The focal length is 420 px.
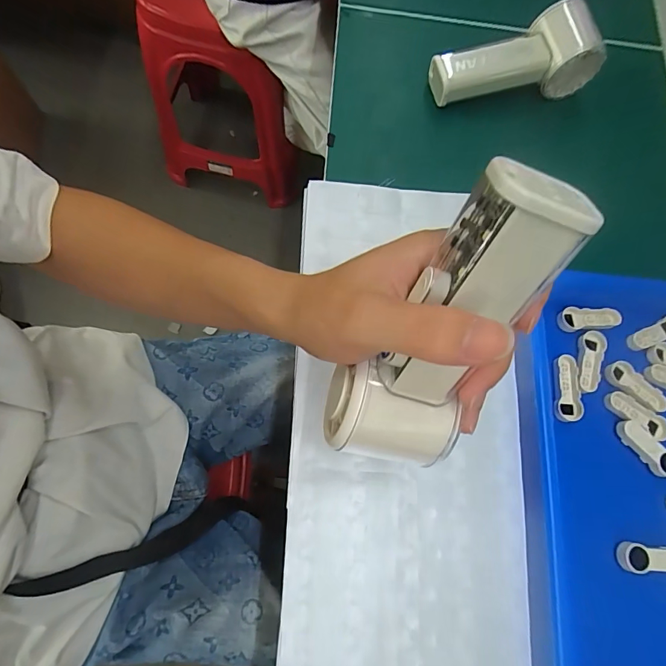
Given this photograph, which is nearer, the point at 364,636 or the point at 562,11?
the point at 364,636

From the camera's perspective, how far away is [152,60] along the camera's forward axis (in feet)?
2.974

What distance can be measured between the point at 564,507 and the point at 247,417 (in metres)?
0.326

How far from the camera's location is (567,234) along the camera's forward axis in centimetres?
13.5

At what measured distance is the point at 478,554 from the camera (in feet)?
0.922

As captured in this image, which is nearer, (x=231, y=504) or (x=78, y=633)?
(x=78, y=633)

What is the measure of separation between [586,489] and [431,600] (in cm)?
14.8

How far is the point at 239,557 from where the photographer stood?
43.7 cm

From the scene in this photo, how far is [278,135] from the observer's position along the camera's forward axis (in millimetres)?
1080

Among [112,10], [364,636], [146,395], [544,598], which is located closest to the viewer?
[364,636]

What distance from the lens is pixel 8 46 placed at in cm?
128.5

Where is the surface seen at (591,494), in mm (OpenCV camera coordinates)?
(198, 124, 310)

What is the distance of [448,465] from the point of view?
297mm

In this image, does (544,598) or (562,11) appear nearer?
(544,598)

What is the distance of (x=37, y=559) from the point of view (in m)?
0.354

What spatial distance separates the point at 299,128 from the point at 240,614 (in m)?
0.994

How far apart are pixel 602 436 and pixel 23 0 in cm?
170.7

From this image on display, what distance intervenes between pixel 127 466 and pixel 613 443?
434mm

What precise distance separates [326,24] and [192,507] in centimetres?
76.3

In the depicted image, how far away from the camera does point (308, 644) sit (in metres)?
0.259

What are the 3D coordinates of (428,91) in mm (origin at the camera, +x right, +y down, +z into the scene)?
(98, -244, 434)

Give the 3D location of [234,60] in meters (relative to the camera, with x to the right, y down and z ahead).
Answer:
(-0.198, -0.546, 0.872)

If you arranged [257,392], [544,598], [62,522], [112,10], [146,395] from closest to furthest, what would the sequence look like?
[544,598] → [62,522] → [146,395] → [257,392] → [112,10]
